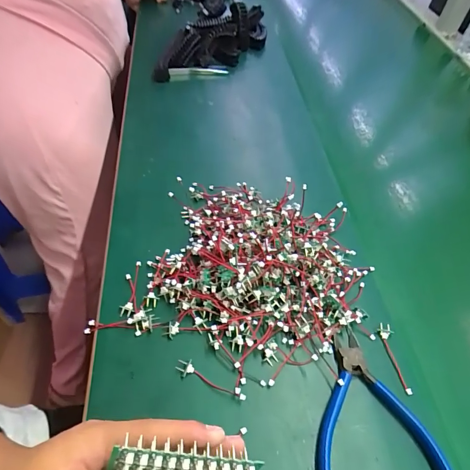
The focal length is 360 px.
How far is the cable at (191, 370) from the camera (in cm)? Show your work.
Edge pixels: (178, 363), (245, 400)
Actual span ≈ 6.8 cm
Apparent span = √((245 − 178)² + (400 − 363)²) = 77 px
Depth = focal length × actual span ÷ apparent span = 360 × 6.8 ÷ 77 = 31.8 cm
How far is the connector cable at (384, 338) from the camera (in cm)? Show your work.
Edge pixels: (380, 323), (411, 395)
Actual span ≈ 7.4 cm
Apparent span = √((411 − 380)² + (395 − 323)²) = 78 px
Depth = focal length × actual span ÷ apparent span = 360 × 7.4 ÷ 78 = 34.2 cm
